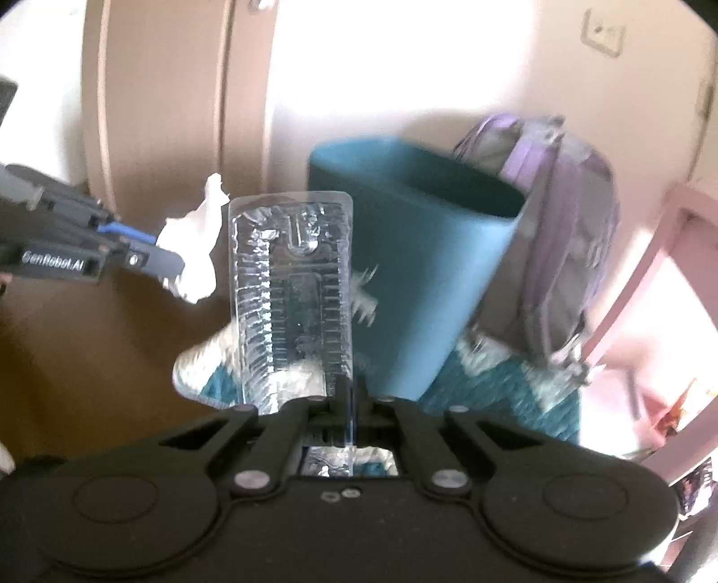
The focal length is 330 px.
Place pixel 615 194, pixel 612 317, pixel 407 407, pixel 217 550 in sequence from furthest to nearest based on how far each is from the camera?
pixel 612 317
pixel 615 194
pixel 407 407
pixel 217 550

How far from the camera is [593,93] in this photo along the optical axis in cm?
43.5

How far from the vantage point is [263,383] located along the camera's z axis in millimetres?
145

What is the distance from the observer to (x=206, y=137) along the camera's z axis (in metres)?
0.758

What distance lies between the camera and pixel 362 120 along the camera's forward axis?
71.0cm

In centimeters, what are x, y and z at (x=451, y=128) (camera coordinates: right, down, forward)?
(21.3, -38.7, 63.2)

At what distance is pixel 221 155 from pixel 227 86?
196 millimetres

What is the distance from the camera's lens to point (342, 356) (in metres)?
0.141

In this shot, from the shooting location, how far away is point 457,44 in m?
0.514

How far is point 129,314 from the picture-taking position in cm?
98.7

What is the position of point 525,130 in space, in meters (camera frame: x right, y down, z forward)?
(0.320, -0.327, 0.499)

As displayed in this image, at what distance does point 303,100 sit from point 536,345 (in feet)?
2.563

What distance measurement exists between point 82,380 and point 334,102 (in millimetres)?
1069

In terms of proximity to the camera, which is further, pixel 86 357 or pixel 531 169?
pixel 86 357

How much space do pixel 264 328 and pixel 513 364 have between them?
0.518 m

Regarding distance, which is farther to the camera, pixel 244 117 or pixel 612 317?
pixel 244 117

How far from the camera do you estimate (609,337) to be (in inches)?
24.19

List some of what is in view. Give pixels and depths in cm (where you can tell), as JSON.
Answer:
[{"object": "clear ribbed plastic tray", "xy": [294, 292]}, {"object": "purple backpack", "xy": [557, 215], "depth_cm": 48.0}, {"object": "brown wooden floor", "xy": [90, 350], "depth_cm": 83.3}, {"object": "bin", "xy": [422, 269], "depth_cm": 28.5}]
